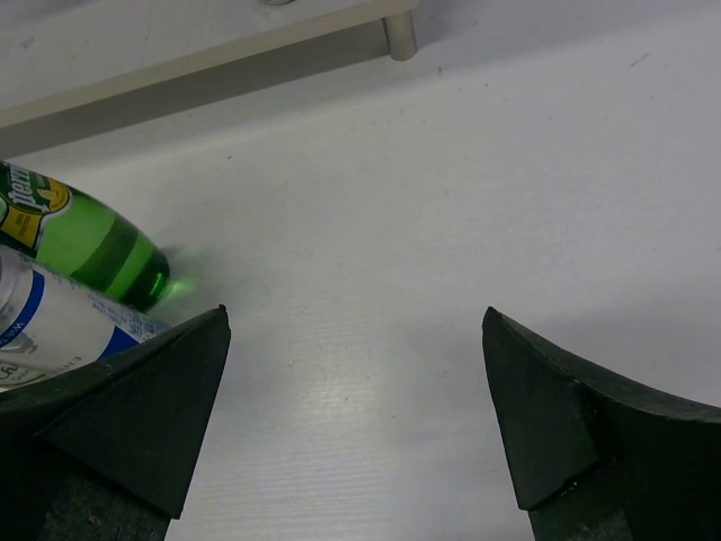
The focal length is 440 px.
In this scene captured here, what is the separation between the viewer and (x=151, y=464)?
98 mm

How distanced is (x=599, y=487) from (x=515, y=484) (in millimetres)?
47

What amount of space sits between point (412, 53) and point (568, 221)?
0.205 m

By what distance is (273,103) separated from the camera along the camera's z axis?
1.323ft

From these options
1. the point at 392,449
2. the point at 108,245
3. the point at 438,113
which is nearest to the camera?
the point at 392,449

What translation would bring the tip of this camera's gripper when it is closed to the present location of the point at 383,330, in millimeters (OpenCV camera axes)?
(14, 22, 140)

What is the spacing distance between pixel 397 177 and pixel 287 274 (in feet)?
0.361

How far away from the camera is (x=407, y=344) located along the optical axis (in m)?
0.282

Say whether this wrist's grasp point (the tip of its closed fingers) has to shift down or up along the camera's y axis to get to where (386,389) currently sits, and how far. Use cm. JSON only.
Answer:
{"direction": "down", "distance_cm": 5.6}

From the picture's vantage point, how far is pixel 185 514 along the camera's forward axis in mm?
269

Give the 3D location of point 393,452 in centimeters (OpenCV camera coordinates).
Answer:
(1.4, 10.8, 25.7)

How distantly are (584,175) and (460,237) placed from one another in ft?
0.314

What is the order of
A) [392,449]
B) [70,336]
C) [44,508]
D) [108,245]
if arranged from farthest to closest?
[108,245]
[392,449]
[70,336]
[44,508]

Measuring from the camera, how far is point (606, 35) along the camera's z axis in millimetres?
349

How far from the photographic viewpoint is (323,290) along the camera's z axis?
12.27 inches

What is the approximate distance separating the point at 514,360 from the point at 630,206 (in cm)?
22.4

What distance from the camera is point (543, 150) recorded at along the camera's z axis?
318mm

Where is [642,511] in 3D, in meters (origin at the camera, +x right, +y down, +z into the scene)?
(0.040, 0.036, 0.065)

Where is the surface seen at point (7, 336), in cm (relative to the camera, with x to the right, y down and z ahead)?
(-16.8, 3.2, 20.3)

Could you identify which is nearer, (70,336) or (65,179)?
(70,336)

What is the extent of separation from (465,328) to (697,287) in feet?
0.446

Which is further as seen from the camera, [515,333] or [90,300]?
[90,300]

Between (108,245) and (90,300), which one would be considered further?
(108,245)

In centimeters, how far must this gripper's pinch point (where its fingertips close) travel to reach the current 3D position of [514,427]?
5.9

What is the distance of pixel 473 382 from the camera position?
263mm

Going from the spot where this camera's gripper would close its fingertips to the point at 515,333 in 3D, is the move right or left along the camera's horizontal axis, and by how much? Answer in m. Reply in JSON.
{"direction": "right", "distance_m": 0.044}

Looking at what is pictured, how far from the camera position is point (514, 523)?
0.753 feet
